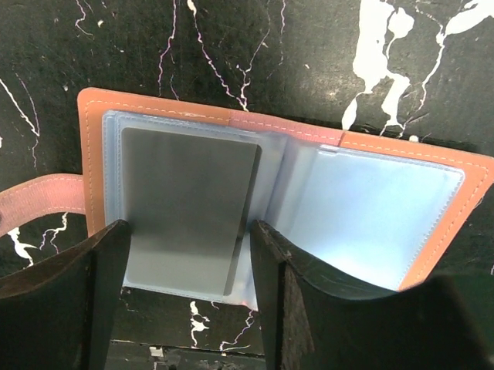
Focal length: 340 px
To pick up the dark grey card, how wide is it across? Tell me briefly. Close to 5.4 centimetres.
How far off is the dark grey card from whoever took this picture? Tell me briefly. The camera is 13.6 centimetres from the dark grey card.
